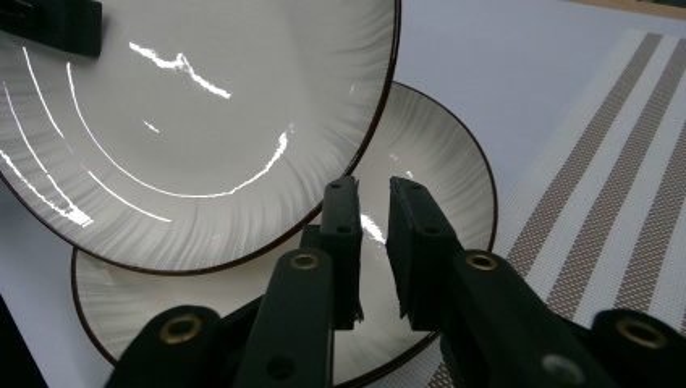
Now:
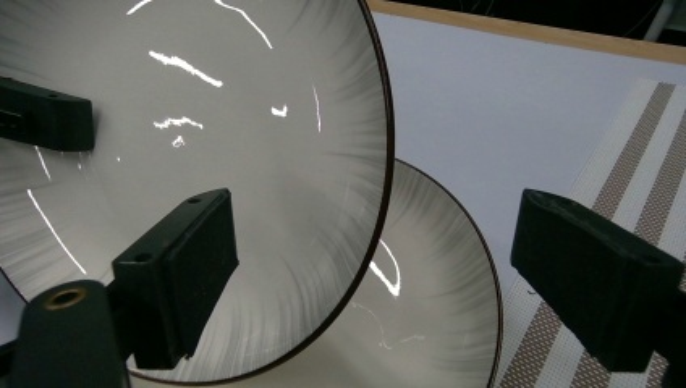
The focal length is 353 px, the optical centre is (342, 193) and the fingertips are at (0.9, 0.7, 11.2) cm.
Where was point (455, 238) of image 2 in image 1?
[452, 151]
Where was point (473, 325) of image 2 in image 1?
[468, 222]
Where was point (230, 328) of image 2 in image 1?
[230, 224]
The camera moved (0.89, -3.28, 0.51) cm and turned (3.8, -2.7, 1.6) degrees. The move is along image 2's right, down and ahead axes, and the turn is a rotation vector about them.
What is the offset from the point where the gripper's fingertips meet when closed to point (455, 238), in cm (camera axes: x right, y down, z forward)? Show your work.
Match in image 1: (452, 151)
Lens distortion: small
With the camera's turn undone = (452, 151) rotated by (-3.8, 2.7, -1.6) degrees = (469, 171)
Disparity in y = 171 - 238 = -67 px
Pixels from centre = 171 - 193 = -22 px
Depth = (focal length * move down - pixels from centre * move ahead) / disparity = (353 * (-3.28) - (-22) * 0.51) / (-67) = (-1157.84 - (-11.22)) / (-67) = -1146.62 / (-67) = 17.1 cm
Right of the camera = (x - centre x) * depth / focal length = (455 - 342) * 17.1 / 353 = 5.5 cm
Down from the camera = (y - centre y) * depth / focal length = (238 - 193) * 17.1 / 353 = 2.2 cm
Offset = (right, down, depth) - fingertips = (5.5, 2.2, 17.1) - (0.9, 0.7, 11.2) = (4.6, 1.5, 5.9) cm
If I closed now, would that point be between the fingertips? no
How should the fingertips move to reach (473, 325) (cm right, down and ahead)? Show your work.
Match in image 1: (468, 222)
Lens distortion: small
With the camera's turn undone = (468, 222) rotated by (-3.8, 2.7, -1.6) degrees = (489, 243)
Disparity in y = 243 - 325 = -82 px
Pixels from centre = 243 - 193 = 50 px
Depth = (focal length * move down - pixels from centre * move ahead) / disparity = (353 * (-3.28) - 50 * 0.51) / (-82) = (-1157.84 - 25.5) / (-82) = -1183.34 / (-82) = 14.4 cm
Right of the camera = (x - centre x) * depth / focal length = (473 - 342) * 14.4 / 353 = 5.3 cm
Down from the camera = (y - centre y) * depth / focal length = (325 - 193) * 14.4 / 353 = 5.4 cm
Offset = (right, down, depth) - fingertips = (5.3, 5.4, 14.4) - (0.9, 0.7, 11.2) = (4.4, 4.7, 3.2) cm
If I closed now, would that point be between the fingertips? no
